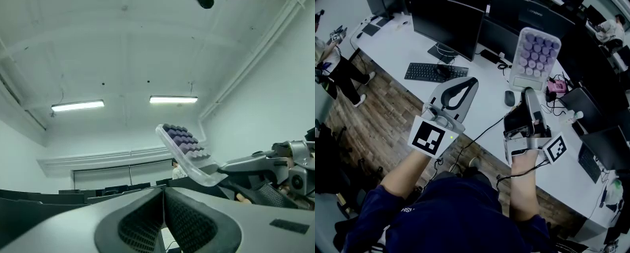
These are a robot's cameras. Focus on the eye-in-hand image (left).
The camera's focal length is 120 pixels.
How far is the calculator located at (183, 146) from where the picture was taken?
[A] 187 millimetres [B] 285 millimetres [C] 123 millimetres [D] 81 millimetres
A

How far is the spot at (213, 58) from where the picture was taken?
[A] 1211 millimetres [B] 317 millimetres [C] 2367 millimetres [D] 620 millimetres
C

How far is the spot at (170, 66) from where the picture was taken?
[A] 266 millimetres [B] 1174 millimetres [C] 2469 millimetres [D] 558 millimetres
C

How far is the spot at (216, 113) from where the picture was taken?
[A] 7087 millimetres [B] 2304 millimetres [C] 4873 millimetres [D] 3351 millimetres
D

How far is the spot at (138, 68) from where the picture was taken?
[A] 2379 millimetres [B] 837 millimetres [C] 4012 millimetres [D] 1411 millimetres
A

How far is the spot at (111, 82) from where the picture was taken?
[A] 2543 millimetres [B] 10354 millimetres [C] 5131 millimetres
A

